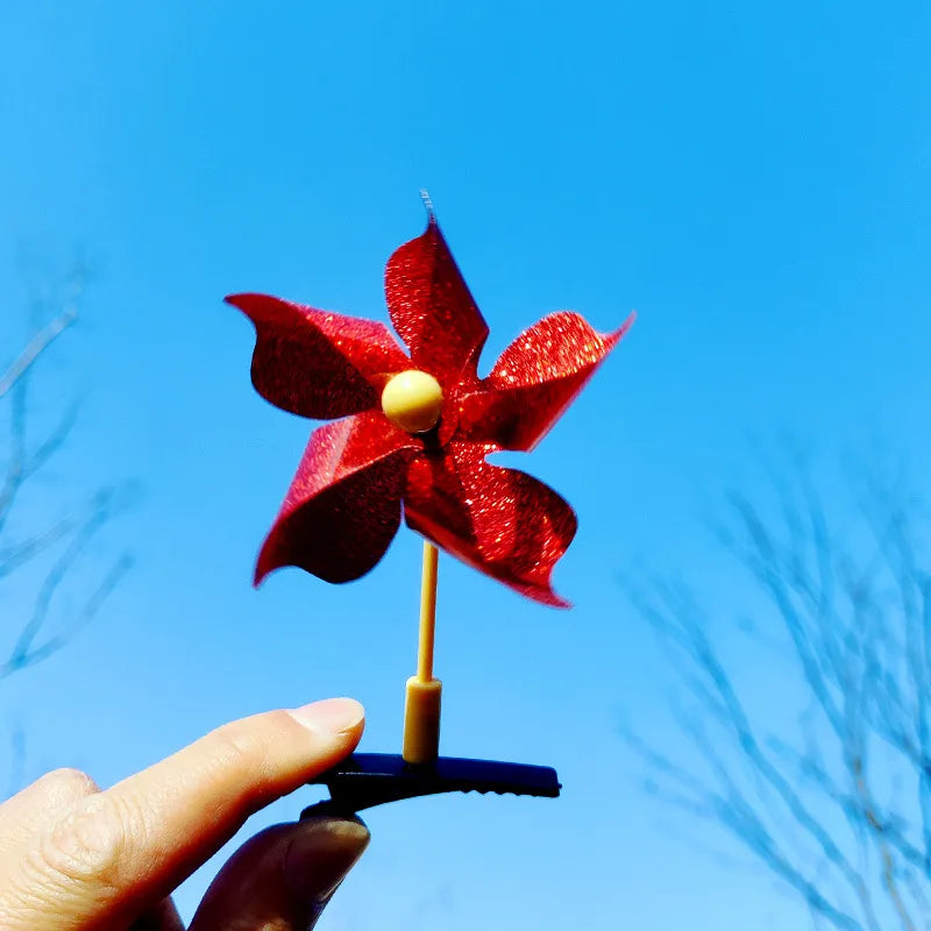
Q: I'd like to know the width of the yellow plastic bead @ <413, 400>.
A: About 11 mm
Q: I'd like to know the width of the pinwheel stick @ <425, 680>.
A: About 5 mm
